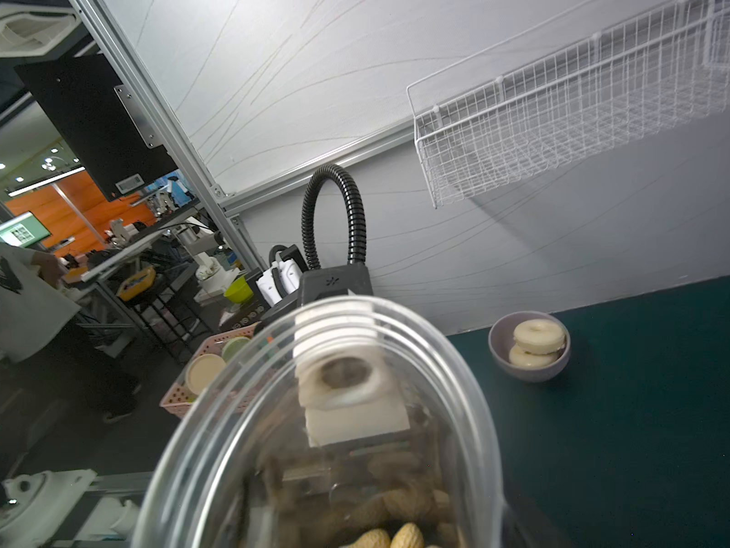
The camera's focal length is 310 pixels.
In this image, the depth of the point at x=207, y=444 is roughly 2.7 inches.
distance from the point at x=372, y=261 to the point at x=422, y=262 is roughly 4.0 inches
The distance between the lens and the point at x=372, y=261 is 25.4 inches.
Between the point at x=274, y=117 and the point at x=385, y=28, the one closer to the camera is the point at x=385, y=28.
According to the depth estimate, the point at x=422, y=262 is 24.9 inches from the camera.
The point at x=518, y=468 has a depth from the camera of 17.3 inches.
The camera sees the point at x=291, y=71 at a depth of 18.4 inches.
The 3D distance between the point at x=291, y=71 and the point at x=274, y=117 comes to 2.8 inches.
